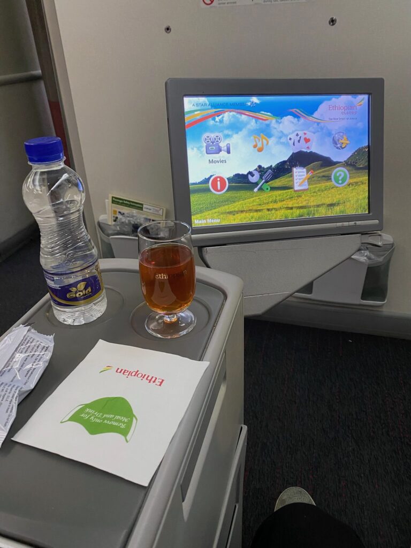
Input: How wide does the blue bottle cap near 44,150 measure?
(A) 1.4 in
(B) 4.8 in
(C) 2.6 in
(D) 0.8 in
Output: A
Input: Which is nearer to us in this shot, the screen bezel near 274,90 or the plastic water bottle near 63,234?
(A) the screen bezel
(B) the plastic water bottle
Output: B
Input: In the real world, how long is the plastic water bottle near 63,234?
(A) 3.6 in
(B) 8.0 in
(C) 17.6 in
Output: B
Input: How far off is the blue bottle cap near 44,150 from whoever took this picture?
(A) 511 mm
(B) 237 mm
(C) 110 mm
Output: A
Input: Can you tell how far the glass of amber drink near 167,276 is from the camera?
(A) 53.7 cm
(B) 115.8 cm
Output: A
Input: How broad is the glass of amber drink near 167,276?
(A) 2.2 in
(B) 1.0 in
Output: A
